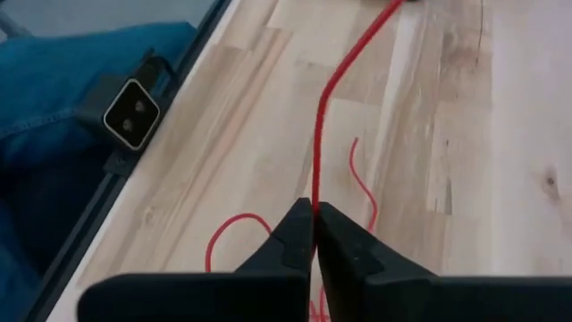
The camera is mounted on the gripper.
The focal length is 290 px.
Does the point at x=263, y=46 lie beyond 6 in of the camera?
yes
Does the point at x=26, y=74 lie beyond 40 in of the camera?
no
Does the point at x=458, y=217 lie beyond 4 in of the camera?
yes
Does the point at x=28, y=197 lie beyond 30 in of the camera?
no
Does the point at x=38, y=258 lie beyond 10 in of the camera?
yes
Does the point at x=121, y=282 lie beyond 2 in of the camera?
no
